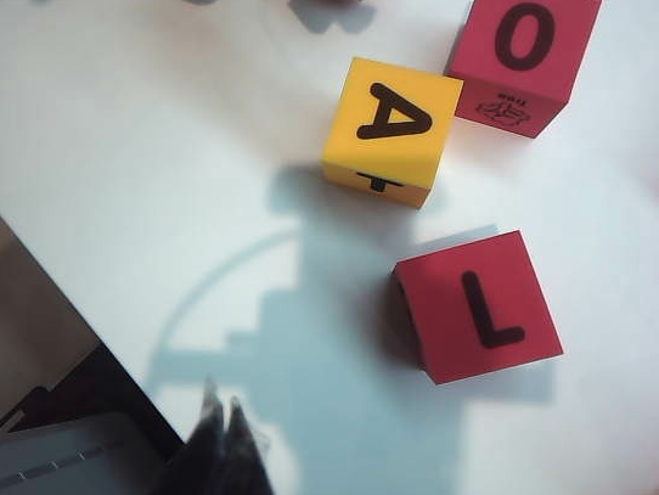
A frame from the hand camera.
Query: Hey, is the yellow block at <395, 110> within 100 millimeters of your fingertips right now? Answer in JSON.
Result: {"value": false}
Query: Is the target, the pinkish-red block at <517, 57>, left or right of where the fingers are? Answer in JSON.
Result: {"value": "right"}
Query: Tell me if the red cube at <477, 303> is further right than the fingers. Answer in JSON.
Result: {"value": true}
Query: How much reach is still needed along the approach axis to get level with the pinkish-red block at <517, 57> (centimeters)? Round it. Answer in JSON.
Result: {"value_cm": 17}
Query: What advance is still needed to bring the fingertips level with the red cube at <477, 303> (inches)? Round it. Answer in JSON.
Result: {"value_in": 4}
